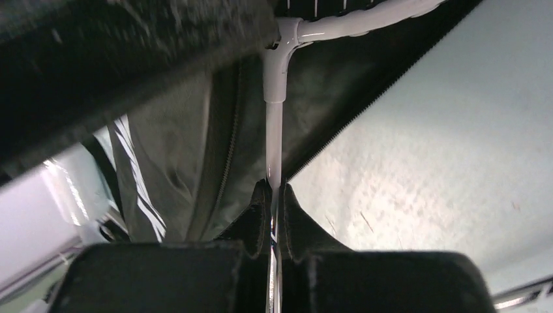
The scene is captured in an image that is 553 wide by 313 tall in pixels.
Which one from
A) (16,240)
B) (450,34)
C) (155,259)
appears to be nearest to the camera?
(155,259)

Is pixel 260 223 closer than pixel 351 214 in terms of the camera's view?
Yes

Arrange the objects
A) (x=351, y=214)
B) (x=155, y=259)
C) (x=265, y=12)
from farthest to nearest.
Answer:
(x=351, y=214)
(x=265, y=12)
(x=155, y=259)

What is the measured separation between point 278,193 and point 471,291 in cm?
9.5

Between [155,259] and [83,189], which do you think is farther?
[83,189]

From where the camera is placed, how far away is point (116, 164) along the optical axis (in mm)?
362

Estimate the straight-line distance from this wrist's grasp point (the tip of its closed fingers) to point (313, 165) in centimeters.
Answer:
5.0

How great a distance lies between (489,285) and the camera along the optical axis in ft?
0.52

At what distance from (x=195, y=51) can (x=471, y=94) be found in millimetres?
121

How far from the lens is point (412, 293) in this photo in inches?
1.19

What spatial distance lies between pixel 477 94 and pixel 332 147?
8.0 cm

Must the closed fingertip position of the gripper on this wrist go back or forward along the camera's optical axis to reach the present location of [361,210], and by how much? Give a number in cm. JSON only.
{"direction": "forward", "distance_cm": 3.6}

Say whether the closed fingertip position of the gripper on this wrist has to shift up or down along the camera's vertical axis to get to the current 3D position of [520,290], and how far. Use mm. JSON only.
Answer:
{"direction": "down", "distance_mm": 55}

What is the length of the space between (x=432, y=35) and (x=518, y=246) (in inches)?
4.45

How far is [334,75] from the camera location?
0.511 ft

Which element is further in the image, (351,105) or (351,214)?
(351,214)

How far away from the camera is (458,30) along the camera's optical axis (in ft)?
0.38

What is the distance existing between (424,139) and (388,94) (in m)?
0.03

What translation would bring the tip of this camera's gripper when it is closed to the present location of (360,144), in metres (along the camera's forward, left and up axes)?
(0.015, -0.050, 0.024)

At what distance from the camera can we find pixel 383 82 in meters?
0.14

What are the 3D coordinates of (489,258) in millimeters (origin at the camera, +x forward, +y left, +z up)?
(151, -114, -55)

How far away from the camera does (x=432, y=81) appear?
0.426ft

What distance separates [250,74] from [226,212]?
0.14 m

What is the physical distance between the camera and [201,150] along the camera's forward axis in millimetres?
242

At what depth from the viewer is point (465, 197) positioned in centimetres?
14.4

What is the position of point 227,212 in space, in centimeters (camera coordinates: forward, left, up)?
(27.1, 4.9, -5.3)

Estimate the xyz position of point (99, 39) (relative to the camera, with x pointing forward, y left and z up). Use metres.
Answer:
(0.056, 0.036, 0.024)
